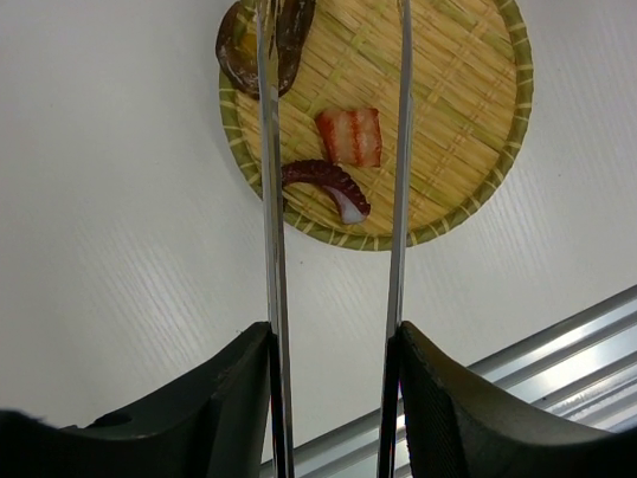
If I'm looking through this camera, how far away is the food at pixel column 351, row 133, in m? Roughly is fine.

About 0.26 metres.

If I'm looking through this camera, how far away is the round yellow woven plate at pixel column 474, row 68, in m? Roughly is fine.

About 0.27 metres.

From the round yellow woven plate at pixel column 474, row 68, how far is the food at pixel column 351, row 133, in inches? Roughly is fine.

About 3 inches.

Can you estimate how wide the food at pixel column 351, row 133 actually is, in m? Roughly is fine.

About 0.03 metres.

